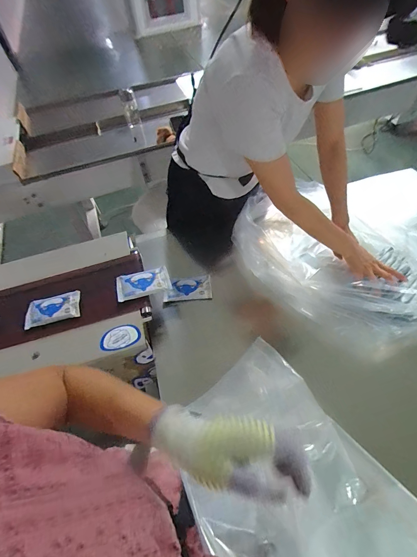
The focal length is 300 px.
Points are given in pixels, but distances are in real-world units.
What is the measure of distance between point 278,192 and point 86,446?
1.977 feet

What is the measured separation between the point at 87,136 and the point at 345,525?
155.6 centimetres

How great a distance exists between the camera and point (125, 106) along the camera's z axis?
1312 millimetres

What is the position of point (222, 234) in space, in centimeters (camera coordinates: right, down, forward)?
(4.8, -15.0, 102.9)

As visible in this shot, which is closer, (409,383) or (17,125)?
(17,125)

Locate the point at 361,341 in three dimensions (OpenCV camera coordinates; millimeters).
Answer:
(398, 164, 781)

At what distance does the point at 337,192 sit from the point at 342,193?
16mm

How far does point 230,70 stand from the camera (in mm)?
563

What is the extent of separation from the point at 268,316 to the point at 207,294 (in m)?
0.489

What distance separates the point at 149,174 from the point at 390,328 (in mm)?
1141

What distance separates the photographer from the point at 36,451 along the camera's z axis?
0.248 meters

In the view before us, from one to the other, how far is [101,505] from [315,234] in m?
0.699

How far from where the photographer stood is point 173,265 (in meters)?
1.018

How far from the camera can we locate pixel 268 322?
1.290m

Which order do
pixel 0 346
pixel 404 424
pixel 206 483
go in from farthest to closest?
pixel 404 424, pixel 0 346, pixel 206 483

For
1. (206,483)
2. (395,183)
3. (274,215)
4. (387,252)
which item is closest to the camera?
(206,483)

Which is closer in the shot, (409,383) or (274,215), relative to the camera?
(274,215)

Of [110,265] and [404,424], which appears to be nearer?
[110,265]

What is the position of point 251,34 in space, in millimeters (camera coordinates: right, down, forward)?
(79, -451, 556)

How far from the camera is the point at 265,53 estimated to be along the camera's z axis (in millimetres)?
547

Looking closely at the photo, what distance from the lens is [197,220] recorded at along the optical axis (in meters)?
0.982

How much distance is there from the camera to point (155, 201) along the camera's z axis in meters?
1.523

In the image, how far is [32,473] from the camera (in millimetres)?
238
